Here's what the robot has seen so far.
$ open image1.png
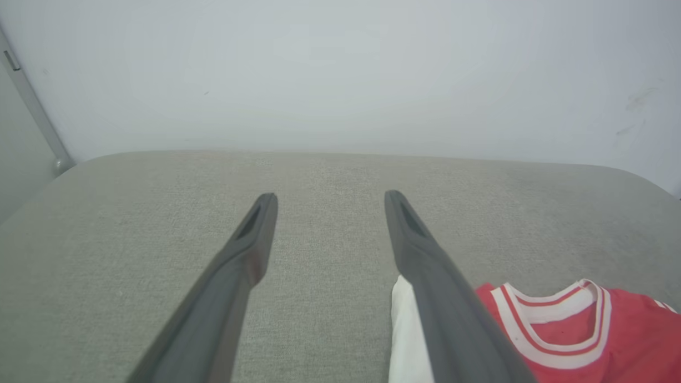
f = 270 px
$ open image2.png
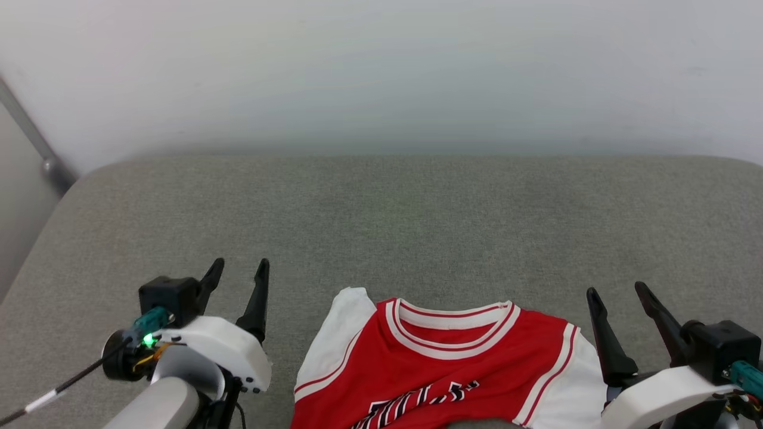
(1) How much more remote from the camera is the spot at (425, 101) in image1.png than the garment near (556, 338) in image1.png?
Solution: ~351 mm
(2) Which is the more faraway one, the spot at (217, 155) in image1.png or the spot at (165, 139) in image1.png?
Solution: the spot at (165, 139) in image1.png
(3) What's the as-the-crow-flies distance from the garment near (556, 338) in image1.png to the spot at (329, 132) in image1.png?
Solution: ~510 mm
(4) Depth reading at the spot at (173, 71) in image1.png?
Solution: ~508 mm
